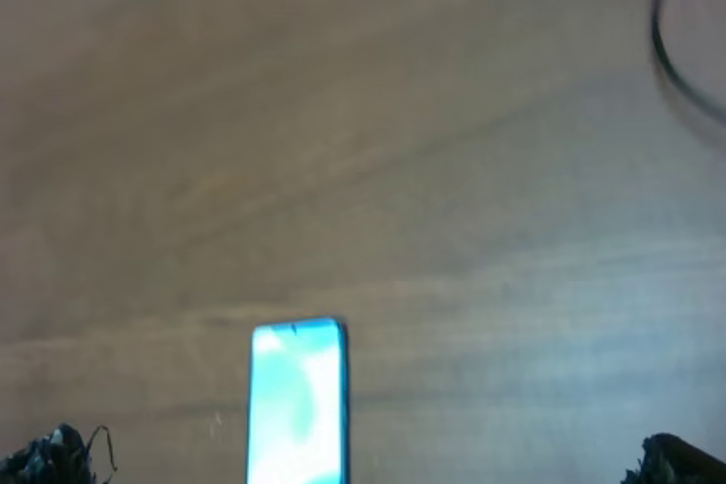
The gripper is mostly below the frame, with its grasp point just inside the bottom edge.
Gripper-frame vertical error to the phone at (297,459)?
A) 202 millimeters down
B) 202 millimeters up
A
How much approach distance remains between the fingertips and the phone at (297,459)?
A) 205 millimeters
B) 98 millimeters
A
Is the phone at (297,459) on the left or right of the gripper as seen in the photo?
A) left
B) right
A
